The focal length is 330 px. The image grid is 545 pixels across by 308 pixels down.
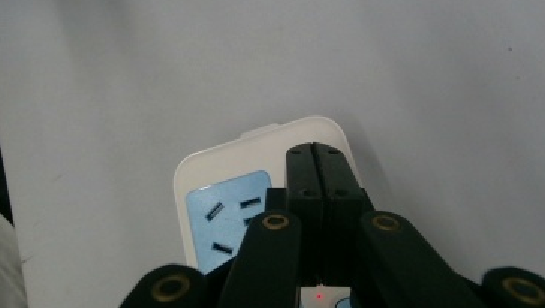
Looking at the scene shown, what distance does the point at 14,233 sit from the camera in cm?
28.5

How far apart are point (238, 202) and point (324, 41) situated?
0.090 meters

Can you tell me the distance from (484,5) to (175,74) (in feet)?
0.502

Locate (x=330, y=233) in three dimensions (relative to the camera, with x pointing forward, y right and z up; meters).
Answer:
(0.074, 0.013, -0.018)

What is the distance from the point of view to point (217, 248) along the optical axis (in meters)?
0.121

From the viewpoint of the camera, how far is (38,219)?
0.577ft

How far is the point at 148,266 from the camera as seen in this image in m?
0.158

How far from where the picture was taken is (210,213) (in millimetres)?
125

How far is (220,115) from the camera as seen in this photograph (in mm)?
163

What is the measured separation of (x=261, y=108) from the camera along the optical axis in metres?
0.159

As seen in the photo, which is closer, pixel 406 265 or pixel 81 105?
pixel 406 265

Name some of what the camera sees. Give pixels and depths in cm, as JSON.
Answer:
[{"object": "red light", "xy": [319, 295], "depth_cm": 11.1}]

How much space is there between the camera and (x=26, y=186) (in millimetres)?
181

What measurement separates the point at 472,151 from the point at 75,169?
0.639ft

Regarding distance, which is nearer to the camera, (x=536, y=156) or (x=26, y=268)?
(x=536, y=156)

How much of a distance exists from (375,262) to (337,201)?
16mm

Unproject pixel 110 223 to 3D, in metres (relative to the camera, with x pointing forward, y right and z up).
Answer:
(0.166, -0.082, -0.035)

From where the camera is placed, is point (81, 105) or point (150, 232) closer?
point (150, 232)
